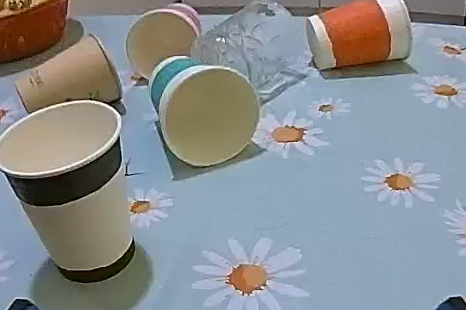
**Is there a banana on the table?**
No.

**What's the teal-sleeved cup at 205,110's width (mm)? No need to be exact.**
80 mm

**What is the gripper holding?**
Nothing.

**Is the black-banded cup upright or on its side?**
Upright.

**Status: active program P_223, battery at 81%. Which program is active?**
The active program is P_223.

